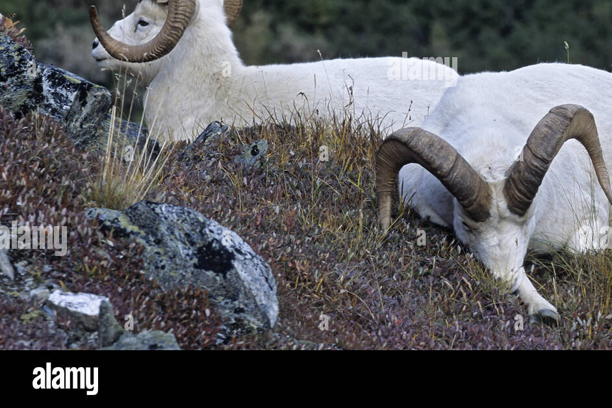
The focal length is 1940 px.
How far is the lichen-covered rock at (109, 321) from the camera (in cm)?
912.5
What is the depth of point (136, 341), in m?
9.06
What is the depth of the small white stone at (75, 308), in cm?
921.9
